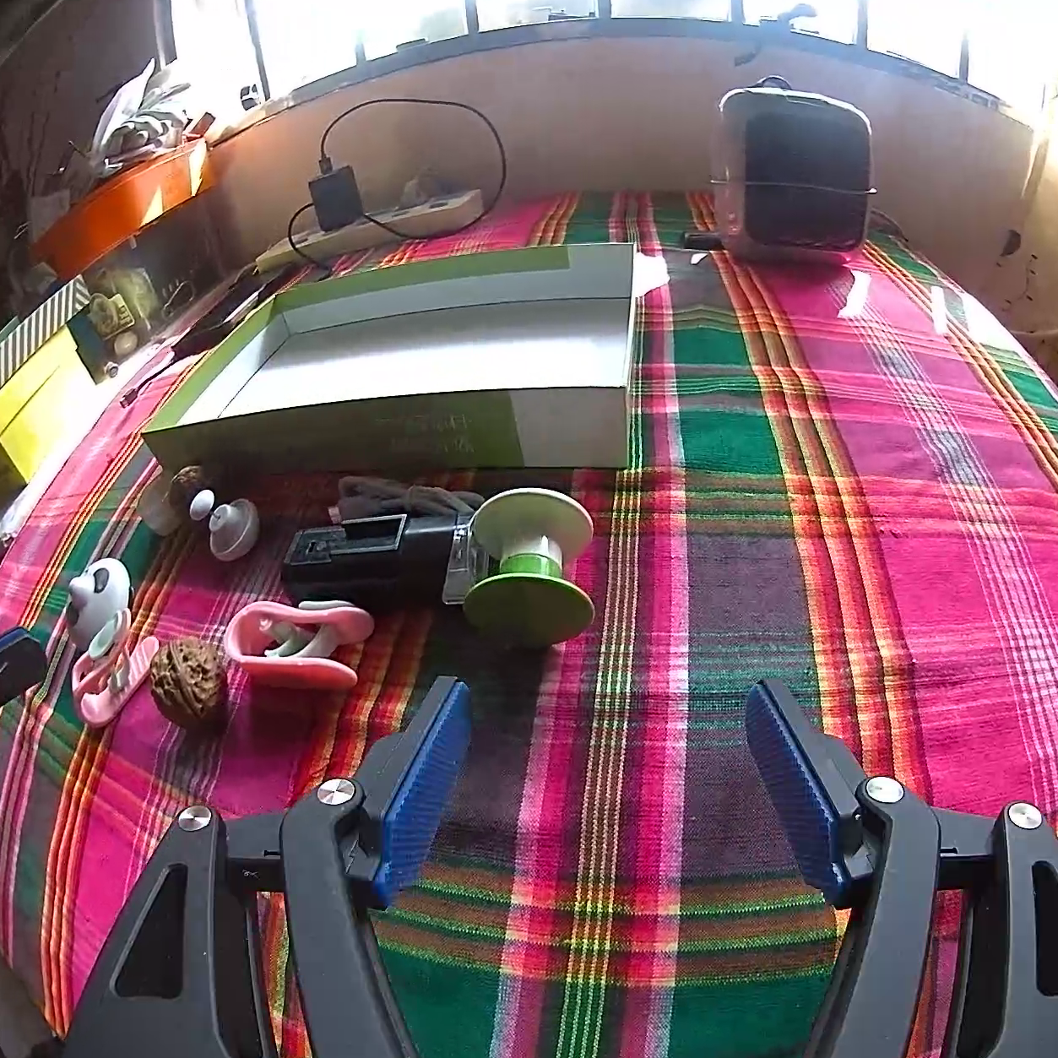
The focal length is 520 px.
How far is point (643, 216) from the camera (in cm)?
39.8
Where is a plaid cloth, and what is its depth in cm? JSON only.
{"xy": [859, 501], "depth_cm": 17.0}
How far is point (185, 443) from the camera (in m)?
0.181
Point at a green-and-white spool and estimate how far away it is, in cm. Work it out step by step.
Pixel: (530, 532)
Endpoints: (529, 488), (529, 646)
Size in the image = 646 - 488 = 158 px
Actual size ≈ 4.2 cm
Distance from the camera = focal length × actual size / size in the image = 520 × 4.2 / 158 = 13.8 cm
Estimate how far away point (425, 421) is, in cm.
17.0
